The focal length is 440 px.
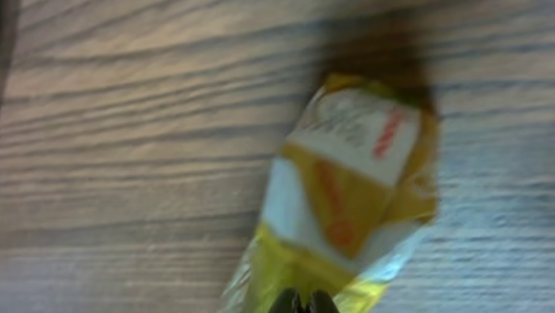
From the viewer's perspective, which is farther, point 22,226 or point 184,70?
point 22,226

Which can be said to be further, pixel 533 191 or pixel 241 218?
pixel 241 218

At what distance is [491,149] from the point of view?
131mm

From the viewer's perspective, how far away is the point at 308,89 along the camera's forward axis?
140mm

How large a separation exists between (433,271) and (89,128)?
0.139 m

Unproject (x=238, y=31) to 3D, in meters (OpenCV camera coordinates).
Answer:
(-0.012, -0.039, 0.139)

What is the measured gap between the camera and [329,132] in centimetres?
11.3

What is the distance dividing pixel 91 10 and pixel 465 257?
15.3 centimetres

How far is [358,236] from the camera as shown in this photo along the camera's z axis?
0.103 m

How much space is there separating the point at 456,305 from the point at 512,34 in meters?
0.098

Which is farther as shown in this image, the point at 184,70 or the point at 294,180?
the point at 184,70

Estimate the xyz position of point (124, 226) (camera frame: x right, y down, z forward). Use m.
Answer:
(-0.064, 0.030, 0.190)

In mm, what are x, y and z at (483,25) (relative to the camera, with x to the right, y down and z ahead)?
(57, -36, 118)

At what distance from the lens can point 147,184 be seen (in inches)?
6.94

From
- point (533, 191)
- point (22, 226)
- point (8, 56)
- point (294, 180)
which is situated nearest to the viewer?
point (294, 180)

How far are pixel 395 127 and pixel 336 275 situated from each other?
0.040 metres

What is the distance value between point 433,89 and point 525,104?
26 millimetres

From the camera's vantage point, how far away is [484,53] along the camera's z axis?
0.395 feet

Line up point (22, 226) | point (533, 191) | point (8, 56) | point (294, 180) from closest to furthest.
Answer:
point (294, 180) < point (533, 191) < point (8, 56) < point (22, 226)

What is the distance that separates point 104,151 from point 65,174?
0.025m

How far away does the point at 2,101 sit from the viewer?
7.08 inches

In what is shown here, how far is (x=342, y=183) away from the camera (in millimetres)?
106

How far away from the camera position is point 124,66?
15.6cm
